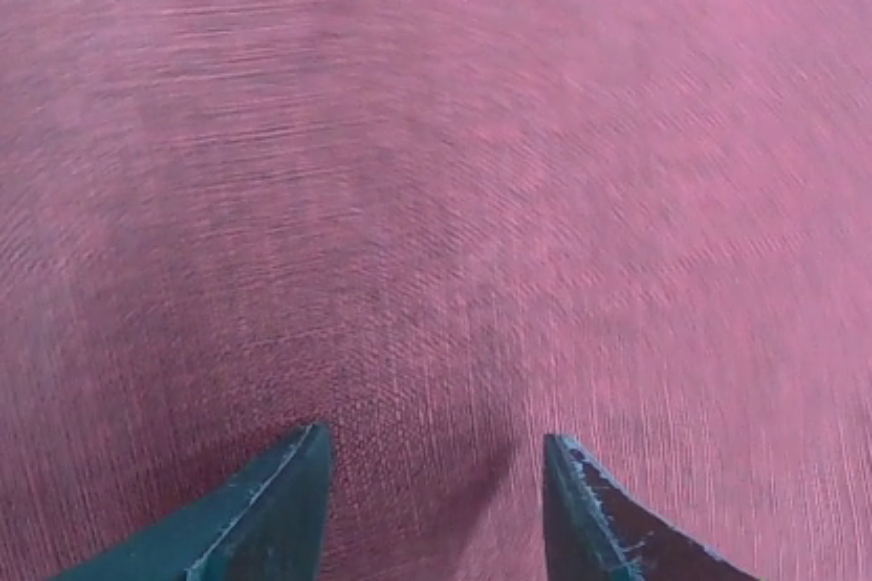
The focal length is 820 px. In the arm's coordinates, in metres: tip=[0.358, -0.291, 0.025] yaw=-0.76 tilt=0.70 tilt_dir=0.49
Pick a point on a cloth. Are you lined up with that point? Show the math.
Cloth: at (676, 135)
Going straight down, the gripper lands at: (421, 434)
Gap right in the image ≈ 0.051 m
Gap up in the image ≈ 0.057 m
Image right, in the arm's axes = (cos(yaw), sin(yaw)) = (cos(-0.76), sin(-0.76)) = (0.725, -0.689)
Image up, in the arm's axes = (-sin(yaw), cos(yaw)) = (0.689, 0.725)
Move = gap right × image right + gap up × image up = 0.051 × (0.725, -0.689) + 0.057 × (0.689, 0.725) = (0.076, 0.006) m
Target = tip + move = (0.358, -0.291) + (0.076, 0.006) = (0.434, -0.285) m
Distance to move = √(0.076² + 0.006²) = 0.076 m
Lined up (within 0.02 m)? 0.076 ≥ 0.02, so no
